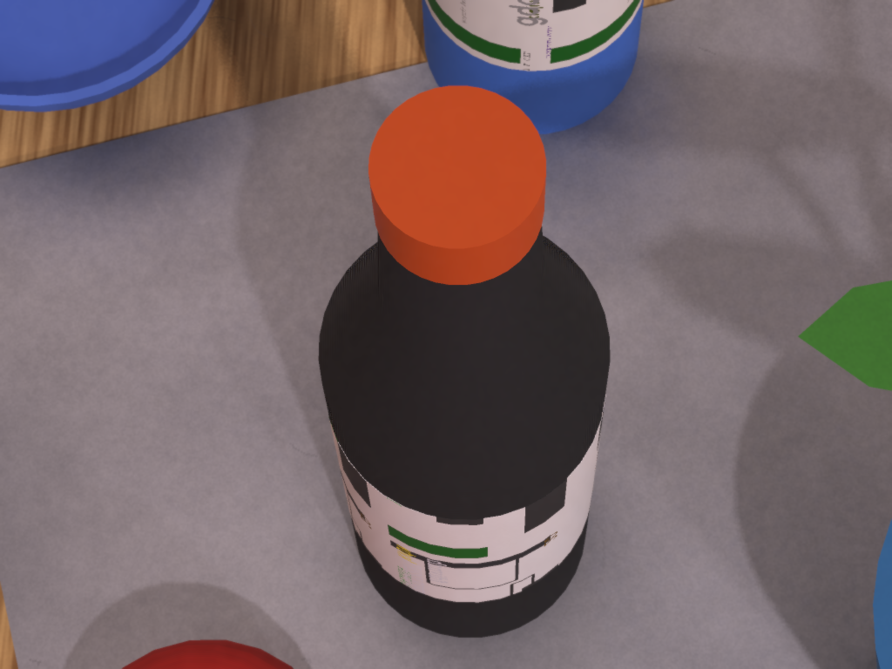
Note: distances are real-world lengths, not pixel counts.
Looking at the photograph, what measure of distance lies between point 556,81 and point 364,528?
0.141 meters

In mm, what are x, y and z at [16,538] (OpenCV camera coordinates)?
(-112, 53, 618)

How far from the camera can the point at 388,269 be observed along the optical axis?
0.424 metres

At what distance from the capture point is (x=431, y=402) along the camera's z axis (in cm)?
45.6

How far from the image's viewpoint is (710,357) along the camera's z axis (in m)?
0.631

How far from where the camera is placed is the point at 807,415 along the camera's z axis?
2.050ft

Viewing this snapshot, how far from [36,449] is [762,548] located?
192 millimetres

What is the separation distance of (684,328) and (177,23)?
0.163 m

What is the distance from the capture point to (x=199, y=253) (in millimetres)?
644

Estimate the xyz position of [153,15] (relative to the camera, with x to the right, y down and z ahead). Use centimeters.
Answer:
(-8.2, -9.0, 66.5)

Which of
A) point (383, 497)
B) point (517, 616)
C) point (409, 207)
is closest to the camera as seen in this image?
point (409, 207)

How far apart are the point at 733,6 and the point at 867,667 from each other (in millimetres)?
190

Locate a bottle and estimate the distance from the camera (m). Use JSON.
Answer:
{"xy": [464, 373], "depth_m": 0.448}

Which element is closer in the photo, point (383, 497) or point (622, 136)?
point (383, 497)

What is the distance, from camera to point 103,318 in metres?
0.638

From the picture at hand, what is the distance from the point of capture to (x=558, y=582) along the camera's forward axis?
591mm

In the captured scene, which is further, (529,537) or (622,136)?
(622,136)

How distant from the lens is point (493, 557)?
531mm
